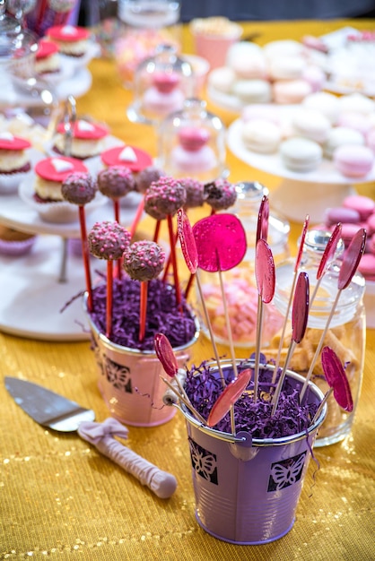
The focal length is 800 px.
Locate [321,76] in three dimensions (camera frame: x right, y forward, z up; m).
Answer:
(0.33, 1.93, 0.49)

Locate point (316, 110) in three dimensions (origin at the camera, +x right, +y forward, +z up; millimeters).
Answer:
(273, 1688, 360)

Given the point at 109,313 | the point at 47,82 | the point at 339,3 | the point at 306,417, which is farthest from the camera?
the point at 339,3

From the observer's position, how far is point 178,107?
6.36 feet

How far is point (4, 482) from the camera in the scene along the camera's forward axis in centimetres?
96

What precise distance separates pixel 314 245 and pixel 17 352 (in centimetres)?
50

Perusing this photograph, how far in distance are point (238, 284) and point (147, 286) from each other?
25 cm

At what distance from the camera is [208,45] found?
2.19m

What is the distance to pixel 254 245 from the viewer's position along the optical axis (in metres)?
1.22

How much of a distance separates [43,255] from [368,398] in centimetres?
65

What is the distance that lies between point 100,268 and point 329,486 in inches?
24.0

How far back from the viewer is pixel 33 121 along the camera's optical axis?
66.6 inches

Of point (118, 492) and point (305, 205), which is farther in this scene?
point (305, 205)

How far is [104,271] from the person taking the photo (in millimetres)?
1374

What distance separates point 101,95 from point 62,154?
75 cm

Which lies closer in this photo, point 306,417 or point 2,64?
point 306,417

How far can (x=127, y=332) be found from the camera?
1.05 meters

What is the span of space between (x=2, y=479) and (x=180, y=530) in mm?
230

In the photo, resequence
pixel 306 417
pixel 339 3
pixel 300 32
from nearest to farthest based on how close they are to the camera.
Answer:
pixel 306 417, pixel 300 32, pixel 339 3

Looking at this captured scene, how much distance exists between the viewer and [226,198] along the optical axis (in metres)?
1.06

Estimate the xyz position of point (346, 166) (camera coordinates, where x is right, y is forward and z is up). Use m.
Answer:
(0.30, 1.51, 0.22)

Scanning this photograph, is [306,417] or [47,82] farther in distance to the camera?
[47,82]

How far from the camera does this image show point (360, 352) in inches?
41.9
